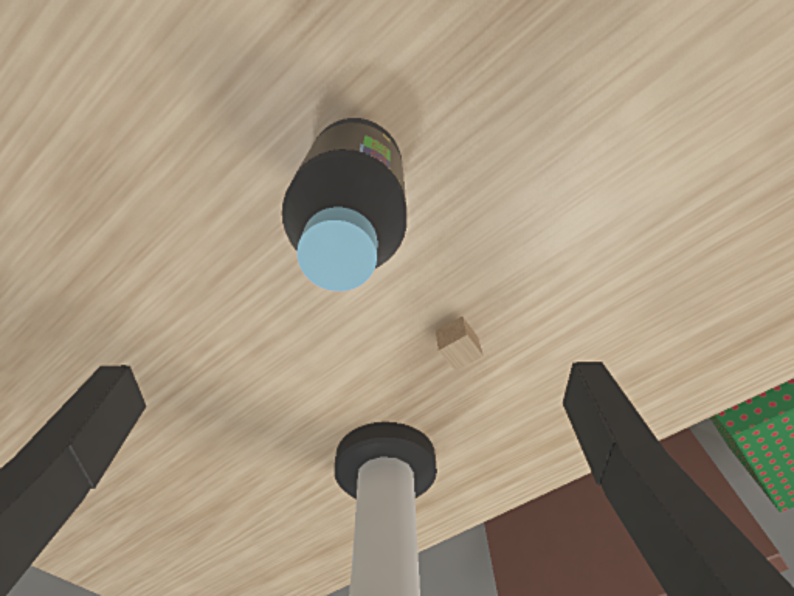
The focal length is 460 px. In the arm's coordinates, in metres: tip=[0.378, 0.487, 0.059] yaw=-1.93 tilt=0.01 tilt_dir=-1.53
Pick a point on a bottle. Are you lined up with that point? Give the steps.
Bottle: pixel (346, 205)
Where the gripper would land: (366, 239)
Gap right in the picture ≈ -0.009 m
Gap up in the picture ≈ 0.006 m
Picture right, in the arm's axes = (cos(yaw), sin(yaw)) = (cos(-1.93), sin(-1.93)) = (-0.352, -0.936)
Picture up, in the arm's axes = (-sin(yaw), cos(yaw)) = (0.936, -0.352)
Move = gap right * picture right + gap up * picture up = -0.009 * (-0.352, -0.936) + 0.006 * (0.936, -0.352) = (0.009, 0.006) m
New position = tip + move = (0.378, 0.487) + (0.009, 0.006) = (0.387, 0.493) m
Distance to move = sqrt(0.009^2 + 0.006^2) = 0.011 m
Lined up (within 0.02 m)? 0.011 < 0.02, so yes
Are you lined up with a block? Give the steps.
Block: pixel (458, 343)
Where the gripper would land: (366, 239)
Gap right in the picture ≈ 0.054 m
Gap up in the picture ≈ -0.125 m
Picture right, in the arm's axes = (cos(yaw), sin(yaw)) = (cos(-1.93), sin(-1.93)) = (-0.352, -0.936)
Picture up, in the arm's axes = (-sin(yaw), cos(yaw)) = (0.936, -0.352)
Move = gap right * picture right + gap up * picture up = 0.054 * (-0.352, -0.936) + (-0.125) * (0.936, -0.352) = (-0.136, -0.007) m
New position = tip + move = (0.378, 0.487) + (-0.136, -0.007) = (0.242, 0.480) m
Distance to move = sqrt((-0.136)^2 + (-0.007)^2) = 0.136 m
Lined up (within 0.02 m)? 0.136 >= 0.02, so no
